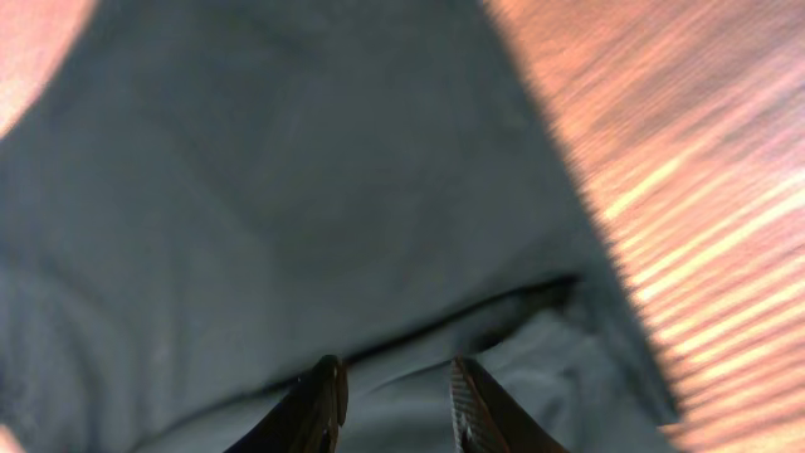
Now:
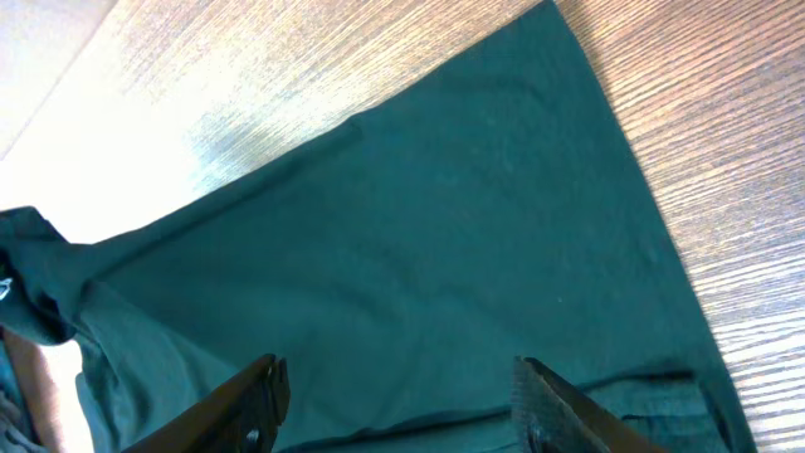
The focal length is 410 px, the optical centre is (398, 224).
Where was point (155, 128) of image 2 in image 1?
out of view
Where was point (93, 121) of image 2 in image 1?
out of view
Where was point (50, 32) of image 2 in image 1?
out of view
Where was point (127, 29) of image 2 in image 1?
out of view
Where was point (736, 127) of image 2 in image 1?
out of view
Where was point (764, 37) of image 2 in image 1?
out of view
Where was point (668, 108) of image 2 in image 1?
out of view
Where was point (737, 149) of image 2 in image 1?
out of view
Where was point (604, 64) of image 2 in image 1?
out of view
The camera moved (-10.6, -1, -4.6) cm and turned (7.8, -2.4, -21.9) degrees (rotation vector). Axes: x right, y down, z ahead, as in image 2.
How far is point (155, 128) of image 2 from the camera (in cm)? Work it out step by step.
Match in image 1: out of view, so can't triangulate
Depth ≈ 41.3 cm
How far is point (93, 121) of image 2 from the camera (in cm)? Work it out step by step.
Match in image 1: out of view, so can't triangulate
Depth ≈ 46.7 cm
